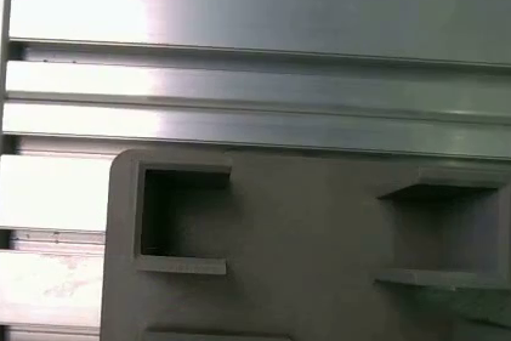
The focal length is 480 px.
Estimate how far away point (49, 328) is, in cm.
20.0
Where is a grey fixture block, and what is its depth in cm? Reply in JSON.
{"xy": [454, 216], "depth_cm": 18.2}
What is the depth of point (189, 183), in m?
0.182
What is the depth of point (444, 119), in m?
0.202
